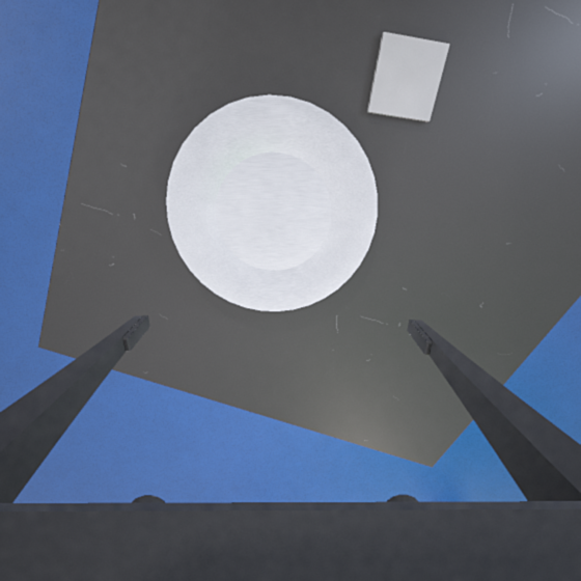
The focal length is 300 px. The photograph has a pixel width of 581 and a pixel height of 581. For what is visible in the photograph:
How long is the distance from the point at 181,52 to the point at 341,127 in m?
0.171

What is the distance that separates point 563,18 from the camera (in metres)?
0.295

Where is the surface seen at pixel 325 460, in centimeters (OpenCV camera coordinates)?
(18.3, 89.3, 158.9)

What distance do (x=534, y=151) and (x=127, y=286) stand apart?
1.660 ft

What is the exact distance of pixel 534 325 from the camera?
1.411 ft

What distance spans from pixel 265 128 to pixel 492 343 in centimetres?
42.2

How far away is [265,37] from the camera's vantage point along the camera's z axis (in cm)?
29.0

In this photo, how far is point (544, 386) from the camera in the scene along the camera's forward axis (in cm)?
146.7

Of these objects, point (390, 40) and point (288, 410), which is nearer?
point (390, 40)

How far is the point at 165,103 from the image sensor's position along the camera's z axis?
0.306 meters

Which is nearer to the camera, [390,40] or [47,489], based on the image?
[390,40]

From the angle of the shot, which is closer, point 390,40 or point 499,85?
point 390,40

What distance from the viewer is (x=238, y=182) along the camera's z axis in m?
0.334

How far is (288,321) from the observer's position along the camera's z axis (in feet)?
1.340

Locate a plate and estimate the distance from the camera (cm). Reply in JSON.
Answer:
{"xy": [272, 202], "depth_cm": 34.4}

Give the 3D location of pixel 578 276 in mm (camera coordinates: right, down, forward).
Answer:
(385, -19, 404)

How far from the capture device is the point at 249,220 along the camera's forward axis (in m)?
0.351

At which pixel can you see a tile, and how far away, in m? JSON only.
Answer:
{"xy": [407, 77], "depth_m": 0.303}

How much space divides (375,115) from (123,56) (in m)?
0.254
